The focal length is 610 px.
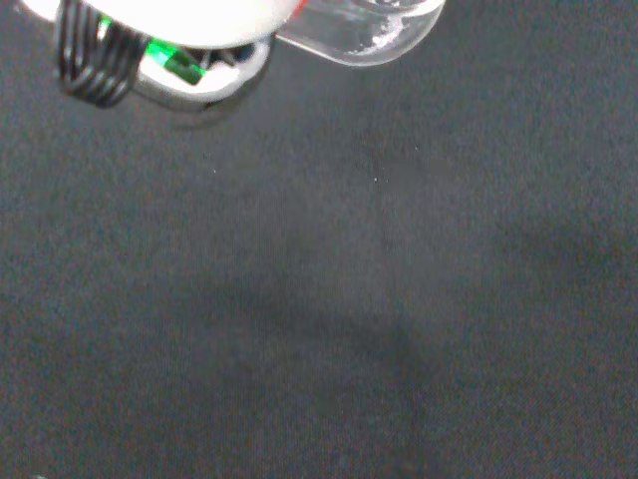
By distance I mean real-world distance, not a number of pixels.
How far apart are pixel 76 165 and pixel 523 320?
155mm

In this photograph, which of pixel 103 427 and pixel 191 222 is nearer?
pixel 103 427

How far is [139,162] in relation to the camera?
0.684 feet

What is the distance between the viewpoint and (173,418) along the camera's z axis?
16.7 centimetres

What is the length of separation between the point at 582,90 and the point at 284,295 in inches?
6.06

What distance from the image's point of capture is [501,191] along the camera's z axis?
219 mm

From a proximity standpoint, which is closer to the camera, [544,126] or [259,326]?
[259,326]

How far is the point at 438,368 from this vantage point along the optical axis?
0.18 metres

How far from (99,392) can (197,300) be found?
1.46 inches

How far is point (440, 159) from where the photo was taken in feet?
0.73

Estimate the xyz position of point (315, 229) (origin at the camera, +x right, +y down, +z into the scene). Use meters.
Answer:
(-0.002, -0.004, 0.202)

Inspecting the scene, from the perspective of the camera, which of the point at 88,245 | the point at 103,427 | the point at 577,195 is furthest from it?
the point at 577,195

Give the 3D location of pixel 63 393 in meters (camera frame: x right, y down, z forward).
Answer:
(-0.070, 0.042, 0.167)

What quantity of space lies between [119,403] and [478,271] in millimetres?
117

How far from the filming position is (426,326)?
0.619ft

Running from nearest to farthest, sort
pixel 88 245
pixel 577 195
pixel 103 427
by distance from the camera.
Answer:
pixel 103 427 → pixel 88 245 → pixel 577 195

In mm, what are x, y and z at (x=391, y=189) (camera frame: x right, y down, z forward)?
(24, -18, 214)

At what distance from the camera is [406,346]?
18.5 centimetres

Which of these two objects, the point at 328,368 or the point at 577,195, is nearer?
the point at 328,368

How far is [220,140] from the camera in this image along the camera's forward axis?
217 mm

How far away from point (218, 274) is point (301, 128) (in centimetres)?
6.7

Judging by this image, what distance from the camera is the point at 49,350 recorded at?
173 mm

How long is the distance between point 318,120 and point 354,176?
28 millimetres
